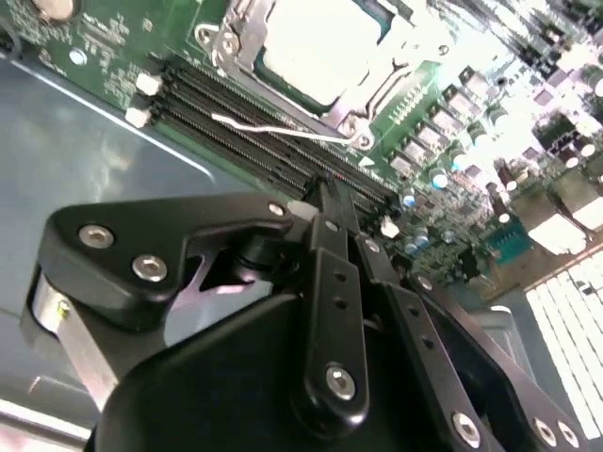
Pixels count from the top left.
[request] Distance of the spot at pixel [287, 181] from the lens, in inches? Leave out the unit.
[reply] 8.8
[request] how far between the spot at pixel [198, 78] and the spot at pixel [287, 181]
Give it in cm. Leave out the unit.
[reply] 7.4
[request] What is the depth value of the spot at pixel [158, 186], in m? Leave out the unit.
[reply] 0.223
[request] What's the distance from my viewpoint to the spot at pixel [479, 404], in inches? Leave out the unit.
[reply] 3.7
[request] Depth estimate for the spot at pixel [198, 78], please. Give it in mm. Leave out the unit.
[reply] 189
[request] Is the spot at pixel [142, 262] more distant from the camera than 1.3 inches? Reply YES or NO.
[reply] YES
